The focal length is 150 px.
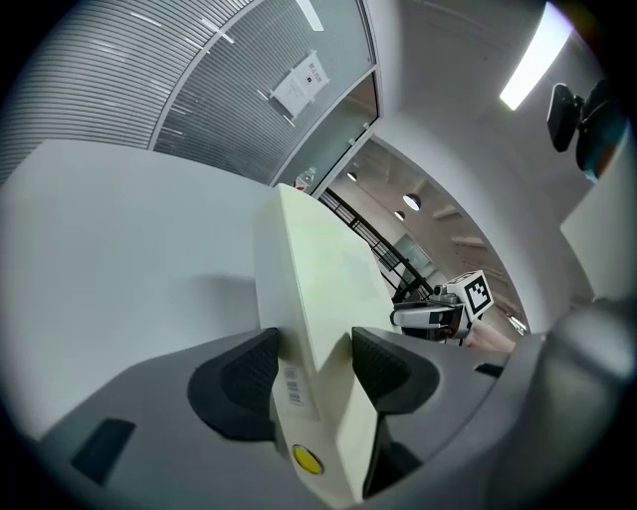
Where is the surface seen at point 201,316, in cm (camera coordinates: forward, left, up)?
(14.6, 13.5, -7.2)

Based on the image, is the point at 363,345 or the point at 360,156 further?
the point at 360,156

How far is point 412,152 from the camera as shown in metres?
1.68

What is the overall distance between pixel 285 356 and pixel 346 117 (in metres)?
2.22

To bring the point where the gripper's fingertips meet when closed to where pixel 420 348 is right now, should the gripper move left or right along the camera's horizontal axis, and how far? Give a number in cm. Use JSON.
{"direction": "right", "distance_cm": 3.6}

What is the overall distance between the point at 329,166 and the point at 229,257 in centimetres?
221.2

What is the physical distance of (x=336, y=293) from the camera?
0.12 m

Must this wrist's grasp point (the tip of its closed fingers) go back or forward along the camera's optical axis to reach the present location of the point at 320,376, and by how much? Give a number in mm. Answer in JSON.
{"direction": "back", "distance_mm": 31}

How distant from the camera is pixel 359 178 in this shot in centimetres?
491.1

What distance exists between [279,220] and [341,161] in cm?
233.3

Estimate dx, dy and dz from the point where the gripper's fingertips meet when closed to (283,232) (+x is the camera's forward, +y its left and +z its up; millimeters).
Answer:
(2, 33, 71)

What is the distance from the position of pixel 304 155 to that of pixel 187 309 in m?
1.84

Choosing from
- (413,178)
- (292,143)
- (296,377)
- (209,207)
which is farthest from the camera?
(413,178)

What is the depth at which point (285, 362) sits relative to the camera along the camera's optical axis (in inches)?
3.53

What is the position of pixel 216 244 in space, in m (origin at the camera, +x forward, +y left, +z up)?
(0.242, 0.179, 0.019)

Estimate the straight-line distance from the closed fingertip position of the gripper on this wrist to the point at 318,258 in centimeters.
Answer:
5.2

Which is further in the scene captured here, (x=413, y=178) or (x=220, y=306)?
(x=413, y=178)

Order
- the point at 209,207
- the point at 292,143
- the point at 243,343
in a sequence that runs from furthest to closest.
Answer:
the point at 292,143 > the point at 209,207 > the point at 243,343

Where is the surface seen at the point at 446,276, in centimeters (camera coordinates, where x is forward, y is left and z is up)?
(453.2, -483.2, -79.1)

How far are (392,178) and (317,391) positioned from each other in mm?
5336

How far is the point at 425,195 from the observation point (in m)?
3.76

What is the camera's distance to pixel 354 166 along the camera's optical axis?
15.838 feet

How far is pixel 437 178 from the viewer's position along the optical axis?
1608 mm

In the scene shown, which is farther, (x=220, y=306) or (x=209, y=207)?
(x=209, y=207)

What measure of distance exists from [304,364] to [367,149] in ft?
17.79

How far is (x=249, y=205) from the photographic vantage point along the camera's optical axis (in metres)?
0.45

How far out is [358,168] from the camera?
4.72 metres
